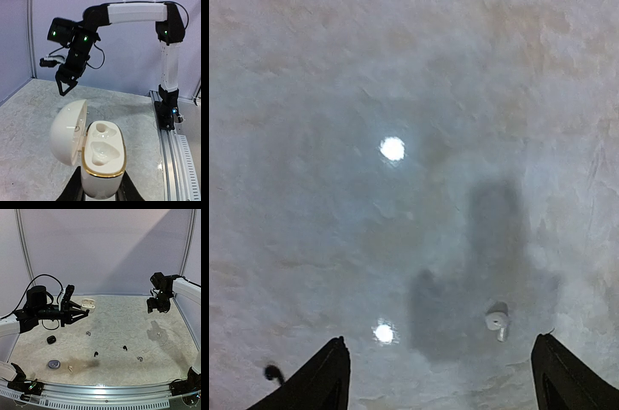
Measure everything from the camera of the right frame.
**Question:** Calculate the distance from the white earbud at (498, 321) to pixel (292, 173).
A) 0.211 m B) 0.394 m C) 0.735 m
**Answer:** A

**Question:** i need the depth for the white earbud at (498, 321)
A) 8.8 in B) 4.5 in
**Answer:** A

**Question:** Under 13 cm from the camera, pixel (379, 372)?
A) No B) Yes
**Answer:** A

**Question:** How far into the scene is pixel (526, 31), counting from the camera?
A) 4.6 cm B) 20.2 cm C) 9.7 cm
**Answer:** B

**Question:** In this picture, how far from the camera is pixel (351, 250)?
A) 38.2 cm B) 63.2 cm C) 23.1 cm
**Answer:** C

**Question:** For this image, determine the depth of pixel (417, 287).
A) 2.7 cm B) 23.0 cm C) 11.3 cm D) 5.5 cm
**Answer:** B

